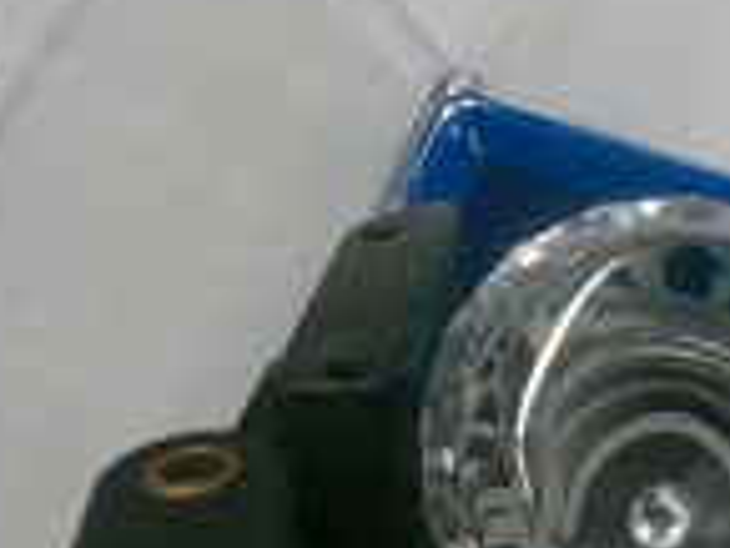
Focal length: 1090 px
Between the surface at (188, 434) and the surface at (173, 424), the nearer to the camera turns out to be the surface at (188, 434).
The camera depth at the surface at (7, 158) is 18.9 centimetres.
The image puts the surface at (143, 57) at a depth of 19.0 centimetres.
